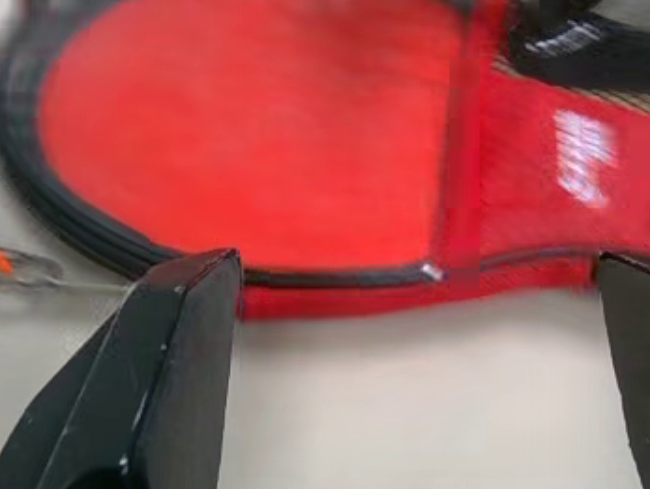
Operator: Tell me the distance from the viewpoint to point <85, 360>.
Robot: About 0.073 m.
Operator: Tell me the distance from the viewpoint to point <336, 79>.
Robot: About 0.253 m.
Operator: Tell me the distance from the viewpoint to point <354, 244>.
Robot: About 0.216 m.
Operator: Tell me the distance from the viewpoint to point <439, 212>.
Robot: About 0.225 m.
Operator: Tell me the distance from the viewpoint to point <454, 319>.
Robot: About 0.241 m.
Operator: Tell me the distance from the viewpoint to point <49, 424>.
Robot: About 0.067 m.
